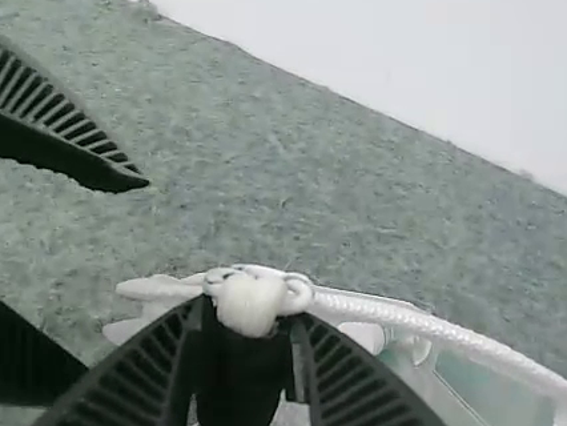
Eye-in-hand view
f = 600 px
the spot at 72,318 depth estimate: 0.31 m.
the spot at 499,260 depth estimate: 0.40 m.
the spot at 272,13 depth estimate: 0.53 m.
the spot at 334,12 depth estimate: 0.51 m.
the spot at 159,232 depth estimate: 0.36 m.
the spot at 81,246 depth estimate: 0.35 m.
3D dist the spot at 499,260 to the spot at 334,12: 0.25 m.
